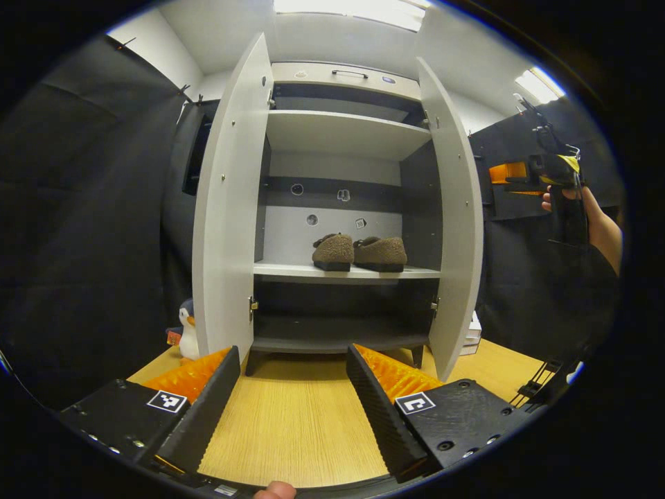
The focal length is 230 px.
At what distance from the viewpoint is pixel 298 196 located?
0.72 metres

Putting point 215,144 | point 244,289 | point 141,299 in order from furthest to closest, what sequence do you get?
point 141,299
point 244,289
point 215,144

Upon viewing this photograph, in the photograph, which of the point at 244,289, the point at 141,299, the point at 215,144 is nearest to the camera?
the point at 215,144

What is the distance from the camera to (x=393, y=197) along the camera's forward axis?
0.76 metres

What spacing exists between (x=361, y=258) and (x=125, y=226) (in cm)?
78.3

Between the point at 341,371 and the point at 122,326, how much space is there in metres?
0.77

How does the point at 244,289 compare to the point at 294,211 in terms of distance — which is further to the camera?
the point at 294,211

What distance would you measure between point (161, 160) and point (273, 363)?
0.97m

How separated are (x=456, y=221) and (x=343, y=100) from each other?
55.1 centimetres

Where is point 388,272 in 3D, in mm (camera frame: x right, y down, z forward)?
(122, 56, 465)

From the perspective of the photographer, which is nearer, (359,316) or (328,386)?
(328,386)

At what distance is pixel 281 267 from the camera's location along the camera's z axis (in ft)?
1.57

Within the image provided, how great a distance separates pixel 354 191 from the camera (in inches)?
29.24

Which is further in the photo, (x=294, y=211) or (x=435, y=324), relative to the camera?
(x=294, y=211)

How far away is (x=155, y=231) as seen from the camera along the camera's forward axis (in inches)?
25.80

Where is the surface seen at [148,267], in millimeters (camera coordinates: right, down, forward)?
(-685, 78, 619)

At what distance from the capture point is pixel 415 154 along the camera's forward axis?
624 mm

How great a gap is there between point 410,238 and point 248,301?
1.763ft

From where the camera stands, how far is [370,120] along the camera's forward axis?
0.49m

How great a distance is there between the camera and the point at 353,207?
749 mm

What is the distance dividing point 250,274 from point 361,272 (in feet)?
0.77

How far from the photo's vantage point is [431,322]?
0.50m

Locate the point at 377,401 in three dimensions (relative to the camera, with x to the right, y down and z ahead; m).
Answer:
(0.026, 0.084, 0.083)
